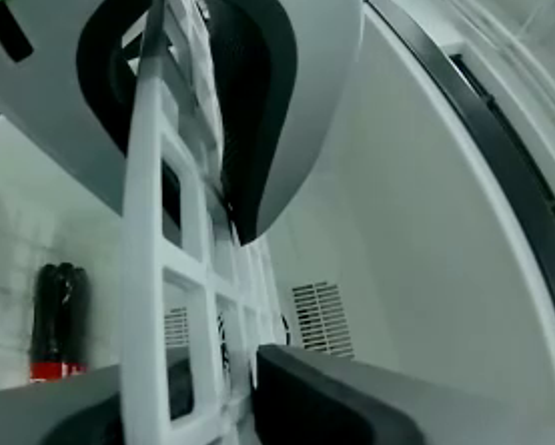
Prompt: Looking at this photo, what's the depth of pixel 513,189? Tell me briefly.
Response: That's 12.2 cm.

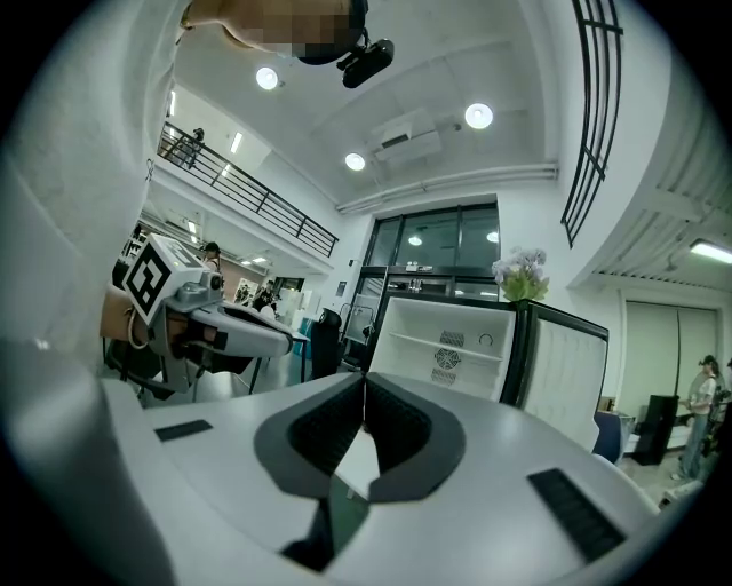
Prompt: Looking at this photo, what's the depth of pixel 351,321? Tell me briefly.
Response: That's 440.1 cm.

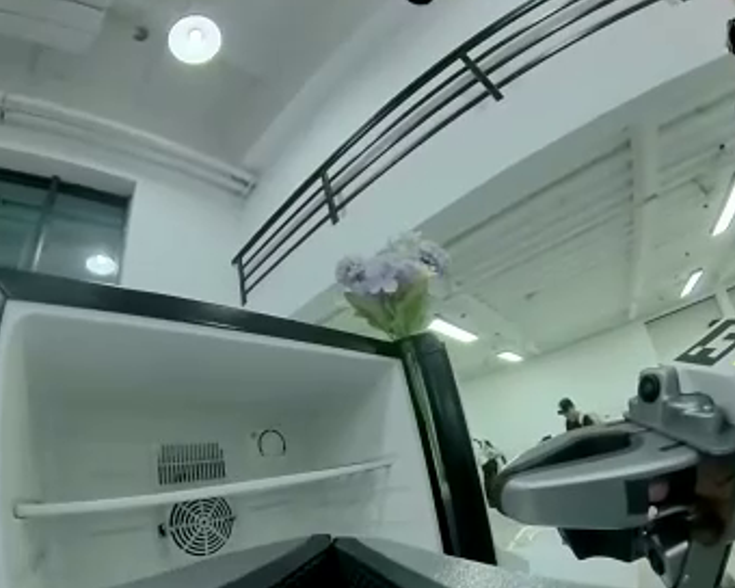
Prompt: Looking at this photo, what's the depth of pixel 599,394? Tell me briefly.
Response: That's 491.3 cm.

